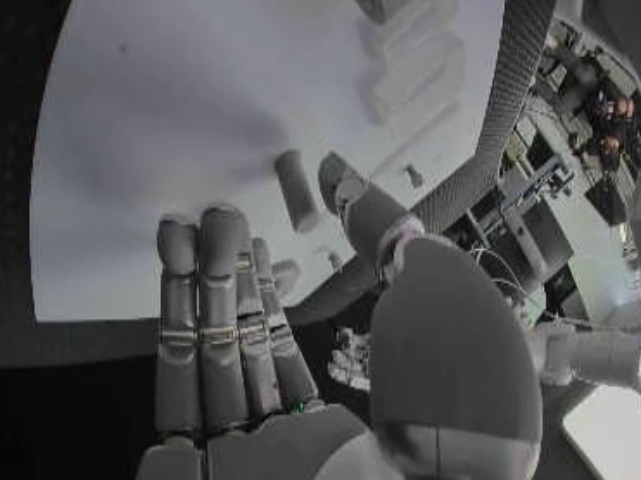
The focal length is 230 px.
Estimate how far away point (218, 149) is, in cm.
11.0
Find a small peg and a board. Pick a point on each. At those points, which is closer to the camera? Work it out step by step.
Small peg: pixel (298, 190), depth ~ 11.9 cm
Board: pixel (178, 68), depth ~ 6.7 cm
Compare the depths: 6.7 < 11.9
Closer to the camera: board
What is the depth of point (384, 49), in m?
0.110
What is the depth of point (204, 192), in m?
0.126
